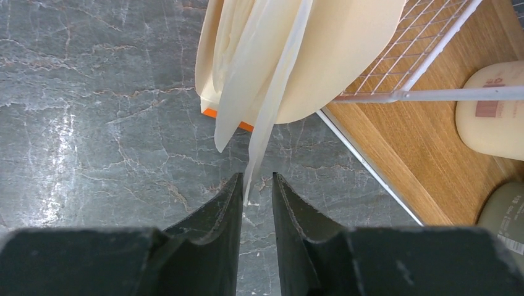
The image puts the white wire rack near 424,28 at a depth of 203 mm.
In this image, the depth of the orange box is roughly 167 mm.
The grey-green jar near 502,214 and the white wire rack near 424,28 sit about 187 mm from each other.
